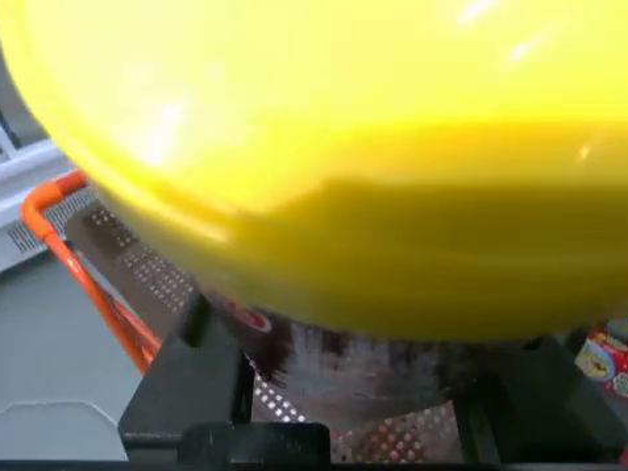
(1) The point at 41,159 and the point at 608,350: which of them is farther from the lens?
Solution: The point at 41,159
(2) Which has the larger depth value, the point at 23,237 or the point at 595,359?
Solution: The point at 23,237
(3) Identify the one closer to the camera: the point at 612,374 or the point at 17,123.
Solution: The point at 612,374
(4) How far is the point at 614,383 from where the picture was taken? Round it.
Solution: Roughly 68 centimetres
